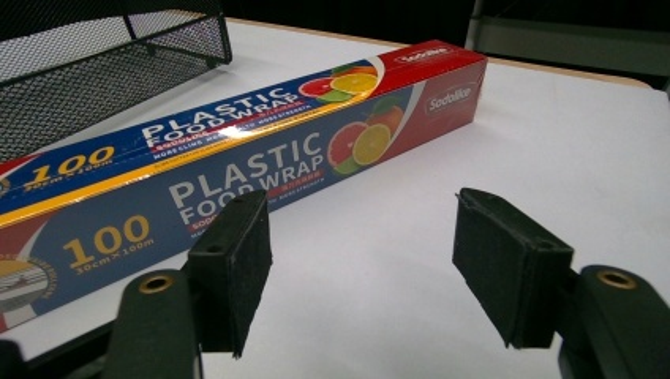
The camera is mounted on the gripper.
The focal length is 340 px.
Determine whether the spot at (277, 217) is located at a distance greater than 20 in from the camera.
no

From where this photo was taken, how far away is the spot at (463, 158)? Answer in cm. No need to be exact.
approx. 25 cm

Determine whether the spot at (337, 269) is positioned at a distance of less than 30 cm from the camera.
yes

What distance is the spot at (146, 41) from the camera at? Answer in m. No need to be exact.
approx. 0.29 m

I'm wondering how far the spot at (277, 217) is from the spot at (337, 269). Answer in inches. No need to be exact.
approx. 2 in

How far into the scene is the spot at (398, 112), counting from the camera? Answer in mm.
approx. 227 mm

